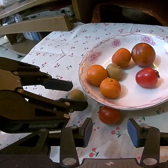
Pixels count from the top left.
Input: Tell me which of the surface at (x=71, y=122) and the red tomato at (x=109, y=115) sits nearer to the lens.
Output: The red tomato at (x=109, y=115) is closer to the camera.
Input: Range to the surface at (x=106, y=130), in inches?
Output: About 7.3 inches.
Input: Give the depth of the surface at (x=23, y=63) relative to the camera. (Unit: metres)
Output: I'd say 0.202 metres.
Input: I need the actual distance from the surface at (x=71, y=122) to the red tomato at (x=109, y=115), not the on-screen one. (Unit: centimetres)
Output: It's about 6.9 centimetres.
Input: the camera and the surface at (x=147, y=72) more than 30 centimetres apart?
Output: Nope.
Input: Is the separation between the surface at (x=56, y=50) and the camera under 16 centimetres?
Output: Nope.
